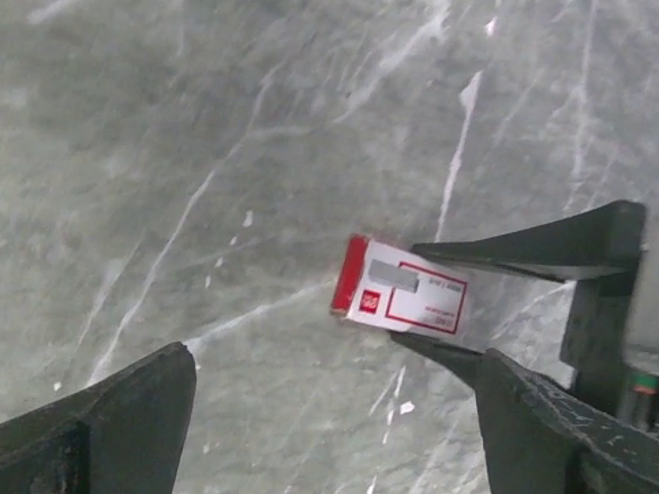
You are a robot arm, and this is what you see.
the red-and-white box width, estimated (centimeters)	3.6
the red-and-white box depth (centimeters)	27.4
